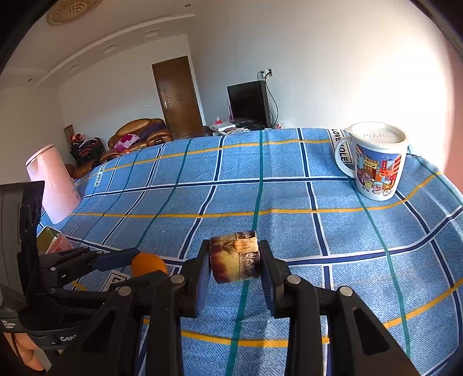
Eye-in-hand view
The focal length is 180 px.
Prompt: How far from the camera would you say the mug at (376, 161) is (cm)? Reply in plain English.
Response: The z-distance from the camera to the mug at (376, 161) is 16.9 cm.

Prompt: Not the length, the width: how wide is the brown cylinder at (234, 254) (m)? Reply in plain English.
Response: The span of the brown cylinder at (234, 254) from edge to edge is 0.030 m.

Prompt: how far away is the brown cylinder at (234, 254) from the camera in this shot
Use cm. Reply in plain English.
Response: The range from the camera to the brown cylinder at (234, 254) is 10.2 cm.

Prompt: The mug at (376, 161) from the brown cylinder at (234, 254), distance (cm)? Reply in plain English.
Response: The direct distance between the mug at (376, 161) and the brown cylinder at (234, 254) works out to 21.0 cm.

